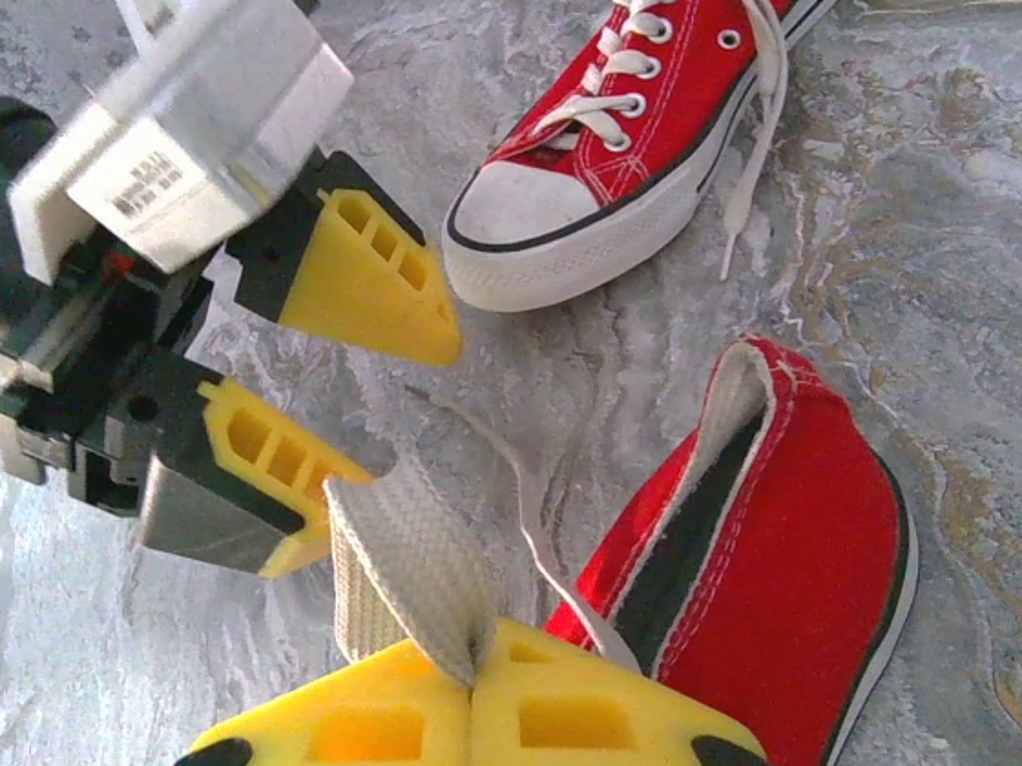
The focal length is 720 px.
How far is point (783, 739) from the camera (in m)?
0.15
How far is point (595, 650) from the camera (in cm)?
15.3
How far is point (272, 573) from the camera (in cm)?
18.3
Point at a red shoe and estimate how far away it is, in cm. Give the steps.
Pixel: (754, 577)
Endpoints: (650, 481), (897, 640)
Size in pixels = √((897 - 650)² + (640 - 481)²) = 294 px
Real size ≈ 6.4 cm
Depth = focal length × real size / size in pixels = 720 × 6.4 / 294 = 15.7 cm
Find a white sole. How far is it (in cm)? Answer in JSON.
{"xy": [552, 272], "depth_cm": 24.9}
